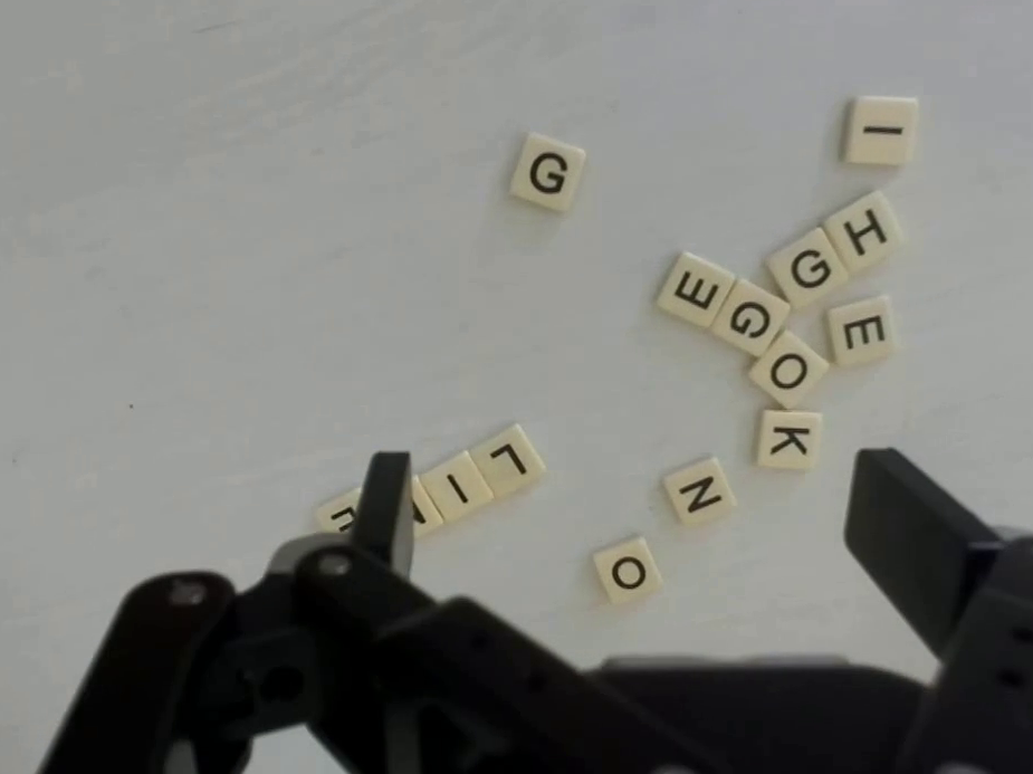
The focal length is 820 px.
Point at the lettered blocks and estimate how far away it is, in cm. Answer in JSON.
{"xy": [751, 318], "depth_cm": 24.8}
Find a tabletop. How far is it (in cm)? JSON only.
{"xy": [209, 250], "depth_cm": 25.3}
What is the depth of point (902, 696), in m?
0.091
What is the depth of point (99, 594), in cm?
28.5
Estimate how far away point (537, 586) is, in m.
0.276
